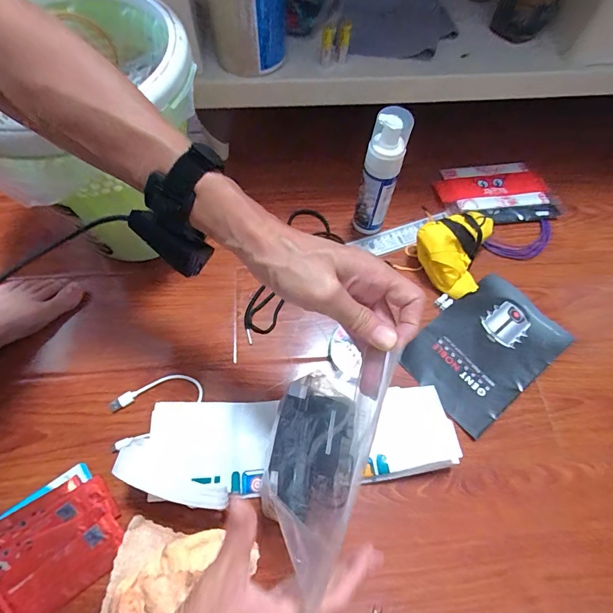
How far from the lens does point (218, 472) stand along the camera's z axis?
1.301ft

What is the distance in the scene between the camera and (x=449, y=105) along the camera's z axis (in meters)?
0.550

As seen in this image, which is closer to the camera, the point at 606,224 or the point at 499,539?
the point at 499,539

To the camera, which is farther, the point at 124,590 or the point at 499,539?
the point at 499,539

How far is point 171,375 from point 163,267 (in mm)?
159

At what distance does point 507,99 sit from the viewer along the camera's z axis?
553mm

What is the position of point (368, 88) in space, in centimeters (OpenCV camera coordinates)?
(8.3, -29.2, 51.4)

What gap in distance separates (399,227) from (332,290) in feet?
1.224

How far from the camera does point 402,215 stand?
0.603m

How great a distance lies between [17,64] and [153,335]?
32.6 cm

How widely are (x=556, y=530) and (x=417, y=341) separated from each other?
25.3 centimetres

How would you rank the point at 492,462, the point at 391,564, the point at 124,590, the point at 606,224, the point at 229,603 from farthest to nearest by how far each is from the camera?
the point at 606,224
the point at 492,462
the point at 391,564
the point at 124,590
the point at 229,603

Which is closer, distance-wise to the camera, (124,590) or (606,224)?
(124,590)

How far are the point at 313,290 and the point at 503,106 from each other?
504 mm

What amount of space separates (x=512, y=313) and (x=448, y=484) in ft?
0.812

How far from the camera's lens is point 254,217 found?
27.2 centimetres

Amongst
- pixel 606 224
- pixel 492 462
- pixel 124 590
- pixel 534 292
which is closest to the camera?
pixel 124 590

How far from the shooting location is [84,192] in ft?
1.336

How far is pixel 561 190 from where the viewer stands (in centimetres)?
61.9

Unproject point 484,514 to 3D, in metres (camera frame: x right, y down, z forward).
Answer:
(0.198, 0.230, 0.426)

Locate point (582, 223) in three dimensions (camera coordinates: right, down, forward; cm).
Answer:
(43.9, -13.2, 61.2)

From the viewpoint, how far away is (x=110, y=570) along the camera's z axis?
1.268 ft

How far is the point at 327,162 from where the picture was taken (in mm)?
592
